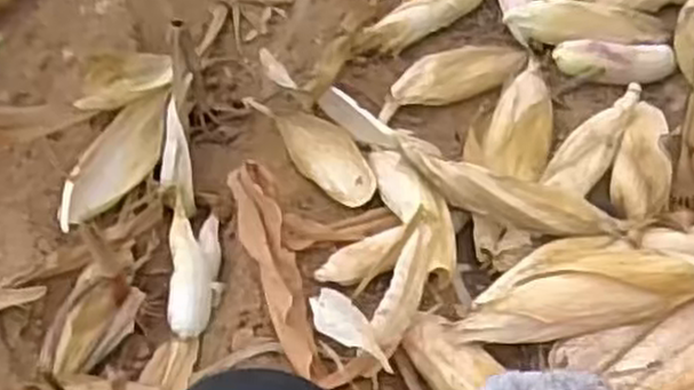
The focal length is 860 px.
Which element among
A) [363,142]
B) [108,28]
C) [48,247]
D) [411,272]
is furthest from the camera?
[108,28]

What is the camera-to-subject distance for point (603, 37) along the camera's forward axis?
48.34 inches

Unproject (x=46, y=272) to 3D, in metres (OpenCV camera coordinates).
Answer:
(-0.353, 0.091, 1.032)

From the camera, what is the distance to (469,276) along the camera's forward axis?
1040 millimetres

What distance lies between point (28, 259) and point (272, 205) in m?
0.292

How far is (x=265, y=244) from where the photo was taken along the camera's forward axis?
1015 mm

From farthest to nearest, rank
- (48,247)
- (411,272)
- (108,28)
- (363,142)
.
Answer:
1. (108,28)
2. (363,142)
3. (48,247)
4. (411,272)

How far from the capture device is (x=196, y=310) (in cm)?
105.3

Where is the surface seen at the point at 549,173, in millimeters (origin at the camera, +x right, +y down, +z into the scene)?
(253, -27, 1073)

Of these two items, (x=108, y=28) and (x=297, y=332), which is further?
(x=108, y=28)

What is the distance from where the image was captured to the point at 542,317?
2.986ft

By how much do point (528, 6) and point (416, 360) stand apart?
1.884 ft

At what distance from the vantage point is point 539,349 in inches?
38.17

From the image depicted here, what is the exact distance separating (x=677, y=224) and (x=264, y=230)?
0.482 metres

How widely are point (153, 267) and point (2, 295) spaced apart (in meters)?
0.184

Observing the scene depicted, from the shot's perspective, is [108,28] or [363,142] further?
[108,28]

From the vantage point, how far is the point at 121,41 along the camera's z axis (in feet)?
4.413

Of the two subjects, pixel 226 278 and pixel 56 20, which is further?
pixel 56 20

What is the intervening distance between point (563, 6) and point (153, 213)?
0.636 meters

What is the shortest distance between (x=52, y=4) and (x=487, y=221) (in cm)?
82.3

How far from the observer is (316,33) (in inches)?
52.44

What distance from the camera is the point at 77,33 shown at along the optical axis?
4.398ft

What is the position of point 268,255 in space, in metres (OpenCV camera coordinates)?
(-0.091, 0.070, 1.006)
